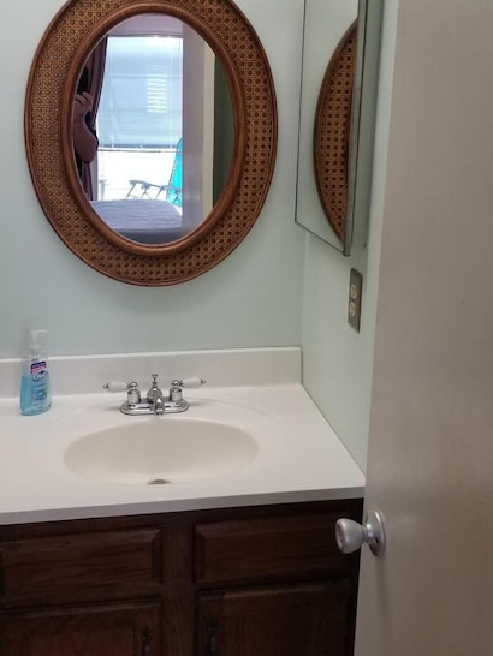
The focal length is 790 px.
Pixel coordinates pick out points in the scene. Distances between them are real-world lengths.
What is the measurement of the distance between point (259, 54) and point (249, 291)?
0.59m

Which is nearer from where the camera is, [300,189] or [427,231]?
[427,231]

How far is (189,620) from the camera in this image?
5.37 ft

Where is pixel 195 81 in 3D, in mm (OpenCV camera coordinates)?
(-121, -589, 1838)

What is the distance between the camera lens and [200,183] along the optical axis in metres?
1.89

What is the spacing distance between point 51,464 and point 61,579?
23 centimetres

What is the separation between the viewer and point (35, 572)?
1521 mm

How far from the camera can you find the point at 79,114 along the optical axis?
1.79 m

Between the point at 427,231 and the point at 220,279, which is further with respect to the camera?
the point at 220,279

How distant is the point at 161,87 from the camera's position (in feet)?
5.95

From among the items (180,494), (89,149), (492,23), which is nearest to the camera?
(492,23)

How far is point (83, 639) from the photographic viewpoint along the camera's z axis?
159cm

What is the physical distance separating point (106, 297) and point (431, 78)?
122 centimetres

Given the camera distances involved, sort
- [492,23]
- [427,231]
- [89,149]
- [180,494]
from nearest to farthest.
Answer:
[492,23], [427,231], [180,494], [89,149]

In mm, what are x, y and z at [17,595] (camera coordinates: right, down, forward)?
(-443, 516, 1529)

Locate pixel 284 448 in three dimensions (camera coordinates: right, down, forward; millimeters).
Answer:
(82, 265, 1758)

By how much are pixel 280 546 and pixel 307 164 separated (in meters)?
0.86

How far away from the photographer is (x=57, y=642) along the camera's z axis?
158cm

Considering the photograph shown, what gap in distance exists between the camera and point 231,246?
1.96 metres

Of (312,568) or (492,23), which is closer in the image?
(492,23)

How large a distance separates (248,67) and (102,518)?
1.09 meters

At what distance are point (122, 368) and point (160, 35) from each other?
82cm

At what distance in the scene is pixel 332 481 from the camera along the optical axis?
1.62 m
